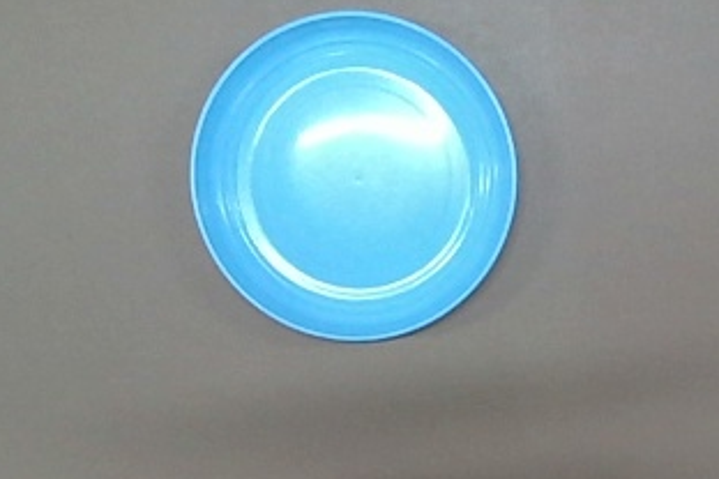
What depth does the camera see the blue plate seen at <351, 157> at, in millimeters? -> Roughly 557 mm from the viewpoint.
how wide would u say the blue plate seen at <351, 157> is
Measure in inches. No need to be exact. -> 8 in wide.
